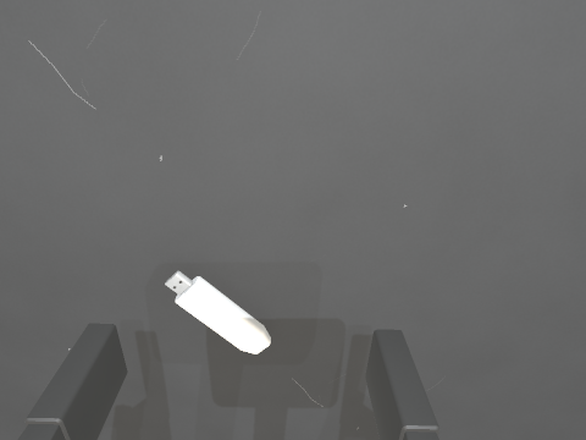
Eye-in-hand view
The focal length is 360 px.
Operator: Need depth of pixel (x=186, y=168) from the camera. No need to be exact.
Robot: 115 millimetres
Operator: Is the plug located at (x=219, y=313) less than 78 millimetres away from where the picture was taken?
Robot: no
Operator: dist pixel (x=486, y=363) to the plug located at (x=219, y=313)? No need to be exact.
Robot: 110 millimetres
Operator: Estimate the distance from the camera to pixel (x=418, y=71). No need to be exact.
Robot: 99 millimetres
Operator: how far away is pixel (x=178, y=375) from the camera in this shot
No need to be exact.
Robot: 163 millimetres
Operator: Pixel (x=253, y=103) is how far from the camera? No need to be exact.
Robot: 105 millimetres
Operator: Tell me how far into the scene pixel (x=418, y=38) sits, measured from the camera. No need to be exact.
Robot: 96 millimetres
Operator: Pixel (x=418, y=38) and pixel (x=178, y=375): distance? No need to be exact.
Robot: 159 millimetres
